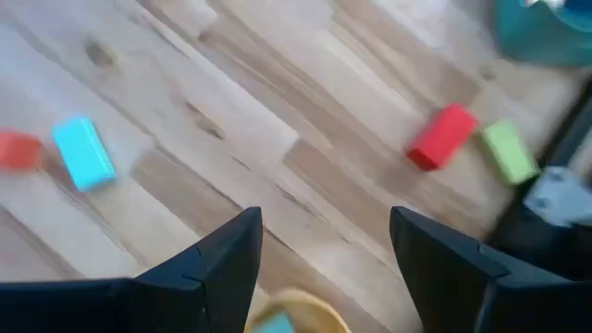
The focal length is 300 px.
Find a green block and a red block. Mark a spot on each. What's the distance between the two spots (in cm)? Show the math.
Green block: pixel (514, 161), depth ≈ 28.8 cm
Red block: pixel (447, 132), depth ≈ 27.3 cm
Difference across the image ≈ 7.7 cm
Depth difference = 28.8 - 27.3 = 1.5 cm
Distance = sqrt(difference across the image^2 + depth difference^2) = sqrt(7.7^2 + 1.5^2) = 7.8 cm
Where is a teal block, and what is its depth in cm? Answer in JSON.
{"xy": [77, 140], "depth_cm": 26.8}
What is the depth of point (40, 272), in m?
0.264
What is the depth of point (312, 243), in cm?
28.3
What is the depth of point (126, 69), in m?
0.292
